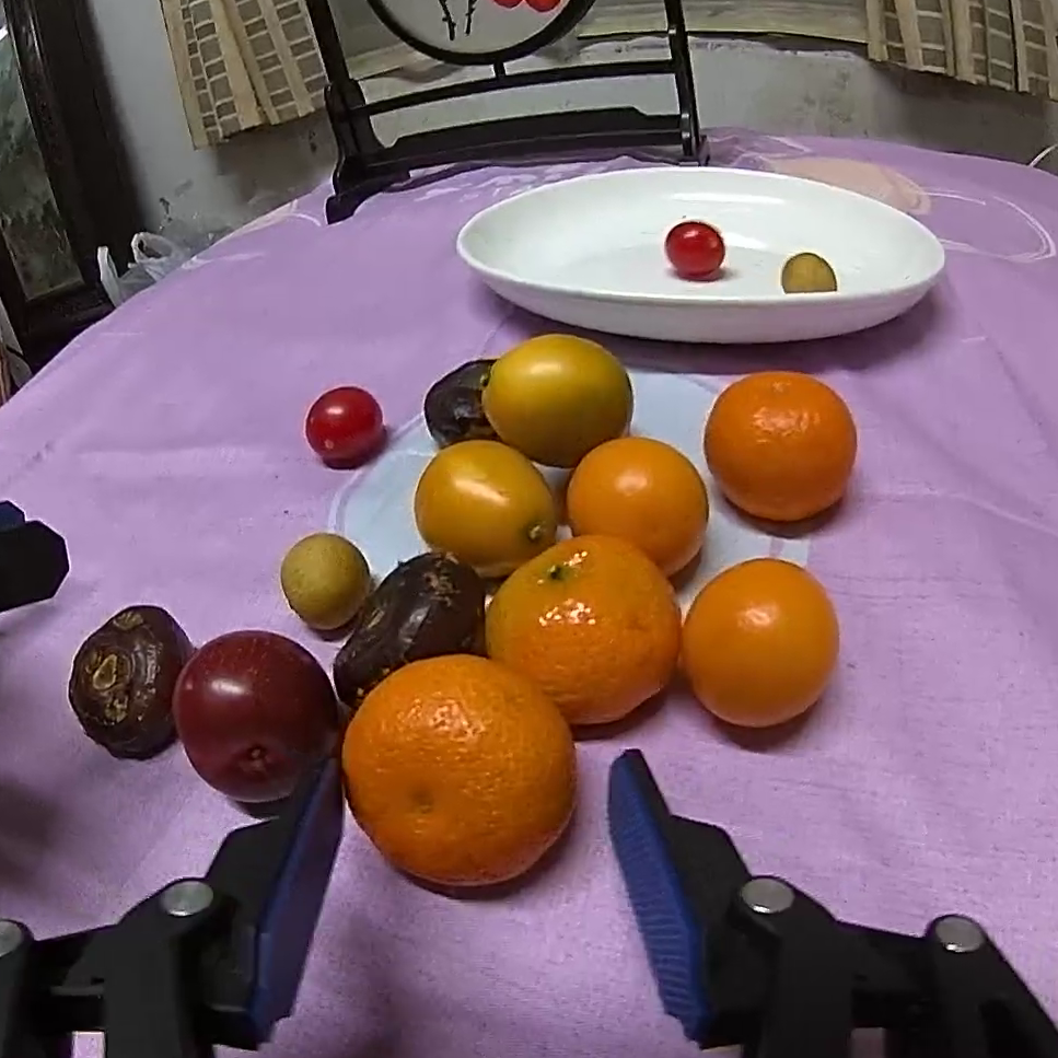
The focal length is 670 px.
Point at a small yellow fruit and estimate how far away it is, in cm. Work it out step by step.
Position in the image: (326, 580)
Opposite edges: (294, 612), (357, 548)
Size in the image = √((357 − 294)² + (612 − 548)²) = 90 px
Physical size ≈ 2.5 cm
Depth = focal length × physical size / size in the image = 670 × 2.5 / 90 = 18.6 cm
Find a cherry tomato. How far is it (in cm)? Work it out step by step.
Position in the image: (344, 423)
Opposite edges: (311, 450), (378, 404)
Size in the image = √((378 − 311)² + (450 − 404)²) = 81 px
Physical size ≈ 3.0 cm
Depth = focal length × physical size / size in the image = 670 × 3.0 / 81 = 24.8 cm
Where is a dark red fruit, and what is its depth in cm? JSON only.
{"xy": [255, 710], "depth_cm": 13.3}
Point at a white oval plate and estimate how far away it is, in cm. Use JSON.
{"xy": [578, 266], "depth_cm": 34.0}
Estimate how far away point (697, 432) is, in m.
0.219
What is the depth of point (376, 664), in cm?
14.1
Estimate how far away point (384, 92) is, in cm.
104.6
